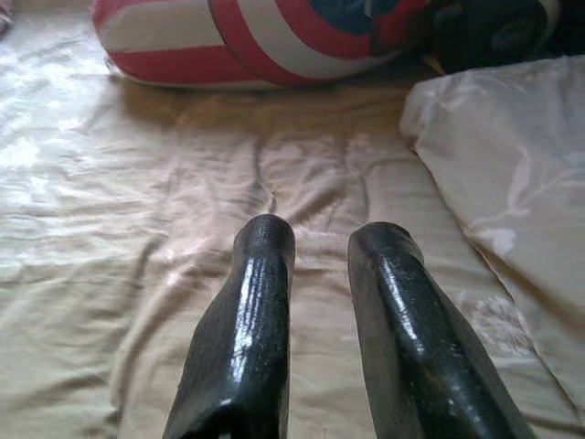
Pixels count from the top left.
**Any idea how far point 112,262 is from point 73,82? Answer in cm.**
Measured in 3D, the distance from point 112,262 to point 73,82 is 54 centimeters.

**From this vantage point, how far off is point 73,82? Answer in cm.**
Looking through the camera, point 73,82 is about 76 centimeters away.

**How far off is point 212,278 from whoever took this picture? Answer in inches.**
Measured from the camera, point 212,278 is 16 inches away.

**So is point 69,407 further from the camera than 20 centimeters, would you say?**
yes

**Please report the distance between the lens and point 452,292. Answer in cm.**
In this image, the depth of point 452,292 is roughly 38 centimeters.

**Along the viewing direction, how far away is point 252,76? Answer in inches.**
In camera coordinates, point 252,76 has a depth of 26 inches.

